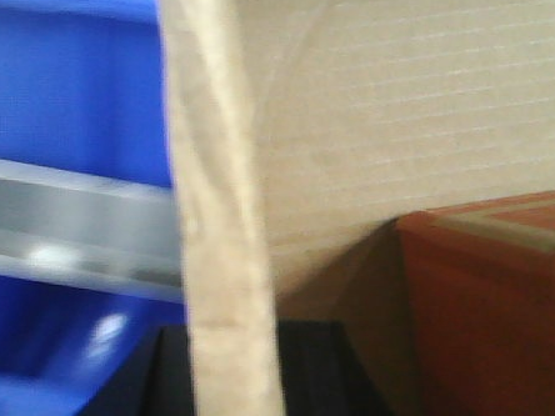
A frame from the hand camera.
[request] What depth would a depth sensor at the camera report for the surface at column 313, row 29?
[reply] about 24.1 cm
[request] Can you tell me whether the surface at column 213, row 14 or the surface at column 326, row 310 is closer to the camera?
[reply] the surface at column 213, row 14
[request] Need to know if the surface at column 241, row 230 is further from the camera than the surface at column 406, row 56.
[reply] no
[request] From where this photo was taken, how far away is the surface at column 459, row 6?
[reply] about 25.2 cm
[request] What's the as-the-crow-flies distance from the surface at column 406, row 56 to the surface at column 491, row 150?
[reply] about 5.2 cm
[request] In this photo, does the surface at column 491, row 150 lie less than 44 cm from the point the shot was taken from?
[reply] yes
